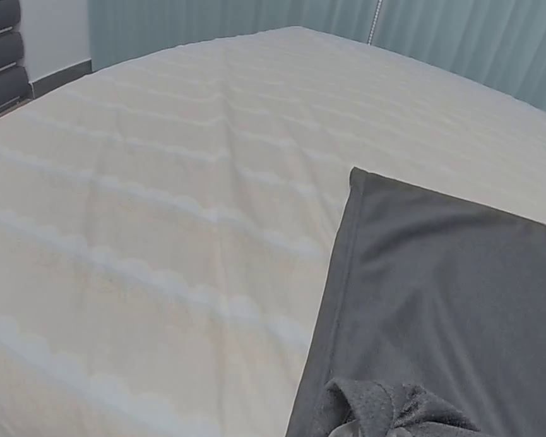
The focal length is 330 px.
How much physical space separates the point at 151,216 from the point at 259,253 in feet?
0.315

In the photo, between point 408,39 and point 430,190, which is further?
point 408,39

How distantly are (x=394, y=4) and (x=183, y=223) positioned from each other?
60.54 inches

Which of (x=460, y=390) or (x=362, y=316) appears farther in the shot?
(x=362, y=316)

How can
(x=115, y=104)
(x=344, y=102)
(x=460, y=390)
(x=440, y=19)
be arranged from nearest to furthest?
(x=460, y=390) → (x=115, y=104) → (x=344, y=102) → (x=440, y=19)

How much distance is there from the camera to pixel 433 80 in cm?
89.3

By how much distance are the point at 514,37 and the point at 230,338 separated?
1723 mm

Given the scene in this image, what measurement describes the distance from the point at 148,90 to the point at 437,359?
526 millimetres

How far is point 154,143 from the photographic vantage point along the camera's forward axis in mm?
369

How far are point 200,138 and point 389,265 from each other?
259 millimetres

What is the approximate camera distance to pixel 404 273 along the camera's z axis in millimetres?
233

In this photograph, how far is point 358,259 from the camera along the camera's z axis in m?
0.246

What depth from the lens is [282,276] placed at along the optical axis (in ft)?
0.760

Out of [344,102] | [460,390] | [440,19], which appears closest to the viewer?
[460,390]

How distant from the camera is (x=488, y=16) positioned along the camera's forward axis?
1.159 m

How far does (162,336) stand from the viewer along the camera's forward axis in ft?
0.618

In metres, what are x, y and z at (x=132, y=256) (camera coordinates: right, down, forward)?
(-0.101, 0.024, 0.236)

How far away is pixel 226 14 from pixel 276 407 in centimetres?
188.6

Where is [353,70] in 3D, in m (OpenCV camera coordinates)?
(0.182, -0.372, 0.777)

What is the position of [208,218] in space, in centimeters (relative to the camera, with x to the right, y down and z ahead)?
(-5.2, -0.1, 27.3)

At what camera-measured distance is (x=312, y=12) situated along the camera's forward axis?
1.461 m

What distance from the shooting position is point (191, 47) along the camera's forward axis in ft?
2.571

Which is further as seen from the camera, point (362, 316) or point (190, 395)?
point (362, 316)
